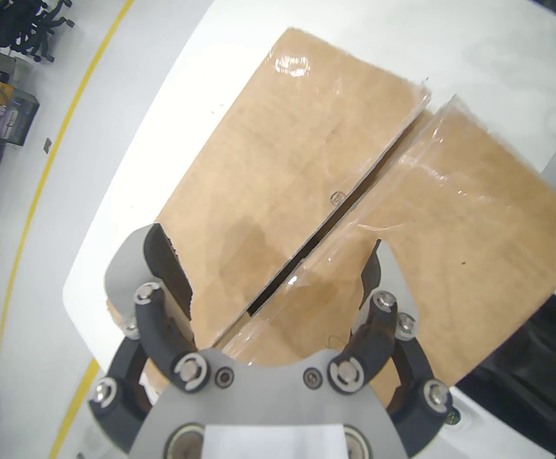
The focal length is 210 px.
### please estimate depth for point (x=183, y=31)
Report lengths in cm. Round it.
Around 117 cm.

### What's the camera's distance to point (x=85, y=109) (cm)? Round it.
Depth: 143 cm.

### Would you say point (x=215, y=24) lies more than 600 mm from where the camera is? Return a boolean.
False

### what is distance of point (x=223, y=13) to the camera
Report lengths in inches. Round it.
14 in or so.

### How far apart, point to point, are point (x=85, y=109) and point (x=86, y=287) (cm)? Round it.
That's roughly 169 cm.

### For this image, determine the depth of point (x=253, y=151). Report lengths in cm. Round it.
About 15 cm from the camera.

